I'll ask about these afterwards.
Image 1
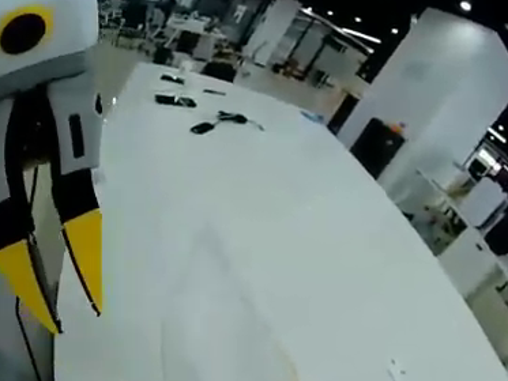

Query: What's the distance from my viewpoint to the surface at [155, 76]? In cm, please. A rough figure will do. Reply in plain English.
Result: Maybe 127 centimetres.
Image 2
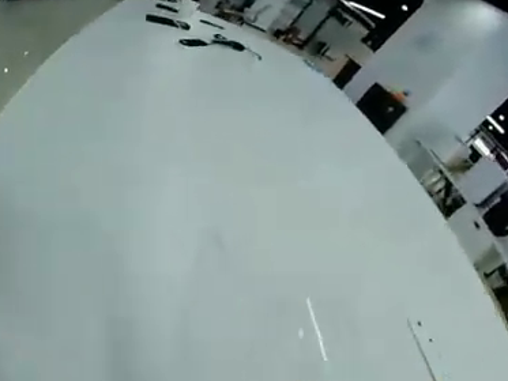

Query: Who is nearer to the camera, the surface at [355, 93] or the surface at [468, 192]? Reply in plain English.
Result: The surface at [468, 192] is closest.
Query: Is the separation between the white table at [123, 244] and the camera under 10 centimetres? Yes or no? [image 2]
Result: no
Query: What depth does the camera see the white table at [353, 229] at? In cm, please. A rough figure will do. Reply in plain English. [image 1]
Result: The camera is 83 centimetres from the white table at [353, 229].
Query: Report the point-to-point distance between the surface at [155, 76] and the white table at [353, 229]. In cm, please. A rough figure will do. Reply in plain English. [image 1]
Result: Looks like 112 centimetres.
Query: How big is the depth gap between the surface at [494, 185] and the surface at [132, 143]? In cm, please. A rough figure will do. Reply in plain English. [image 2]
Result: Estimated 136 centimetres.
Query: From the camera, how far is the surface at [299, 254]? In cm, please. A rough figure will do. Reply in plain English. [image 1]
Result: 62 centimetres.
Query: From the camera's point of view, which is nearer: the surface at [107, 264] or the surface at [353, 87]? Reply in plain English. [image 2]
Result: It's the surface at [107, 264].
